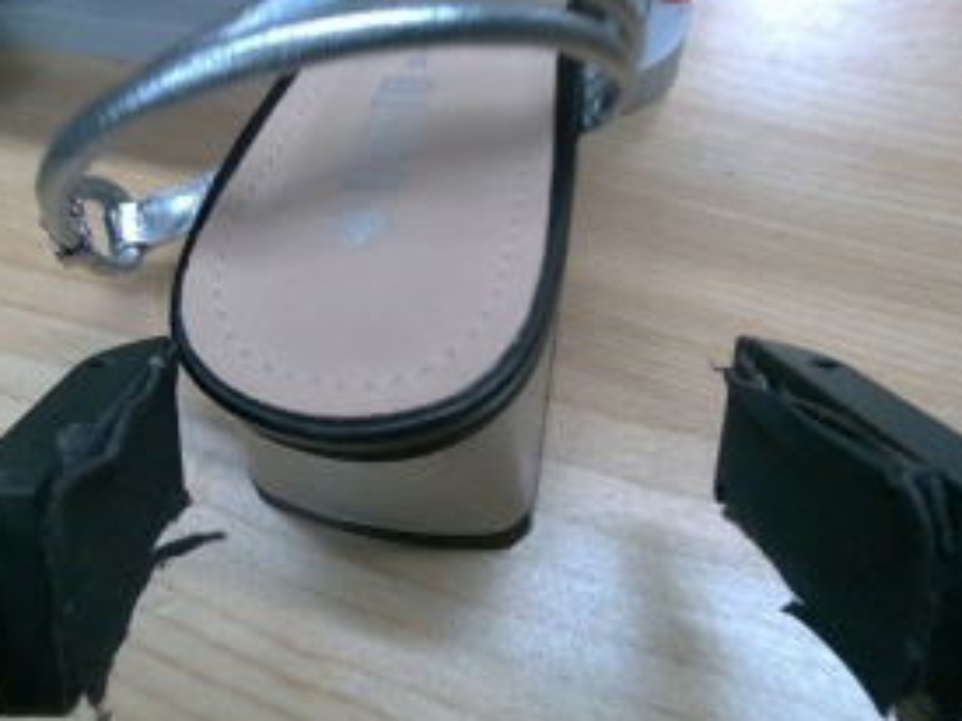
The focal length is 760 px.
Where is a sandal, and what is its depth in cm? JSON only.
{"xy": [372, 264], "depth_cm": 10.0}
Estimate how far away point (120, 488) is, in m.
0.076
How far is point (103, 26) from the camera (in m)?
0.212
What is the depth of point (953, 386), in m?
0.135
